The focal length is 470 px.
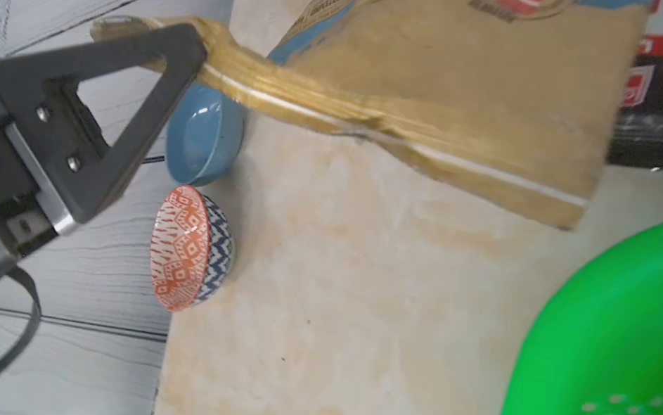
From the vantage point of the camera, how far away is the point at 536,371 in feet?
0.609

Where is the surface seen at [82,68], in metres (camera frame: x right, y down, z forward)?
(-0.090, -0.048, 0.155)

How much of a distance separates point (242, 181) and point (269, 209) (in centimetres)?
5.3

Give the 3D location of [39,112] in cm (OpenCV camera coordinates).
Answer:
(-10.5, -3.2, 15.0)

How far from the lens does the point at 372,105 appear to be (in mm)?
163

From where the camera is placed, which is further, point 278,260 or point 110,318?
point 110,318

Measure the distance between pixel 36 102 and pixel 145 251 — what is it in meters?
0.424

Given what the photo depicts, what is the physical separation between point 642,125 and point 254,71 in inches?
6.87

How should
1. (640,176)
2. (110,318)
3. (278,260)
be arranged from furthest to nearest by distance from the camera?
(110,318)
(278,260)
(640,176)

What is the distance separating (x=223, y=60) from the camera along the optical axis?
0.170 metres

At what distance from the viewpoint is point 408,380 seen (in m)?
0.326

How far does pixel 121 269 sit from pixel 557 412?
1.559 feet

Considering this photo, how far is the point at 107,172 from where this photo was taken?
160 millimetres

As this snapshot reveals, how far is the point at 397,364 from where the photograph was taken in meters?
0.334

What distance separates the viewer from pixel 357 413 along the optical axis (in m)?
0.350

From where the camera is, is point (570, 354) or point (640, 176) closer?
point (570, 354)

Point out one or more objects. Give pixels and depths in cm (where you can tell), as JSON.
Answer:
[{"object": "blue bowl", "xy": [202, 139]}, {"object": "red patterned bowl", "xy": [190, 250], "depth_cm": 45.1}, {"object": "table", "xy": [300, 336], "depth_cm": 39.3}, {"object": "green basket", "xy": [630, 307], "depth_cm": 17.5}, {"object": "tan chip bag", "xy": [483, 67]}]

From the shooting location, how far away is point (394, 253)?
34.5 cm
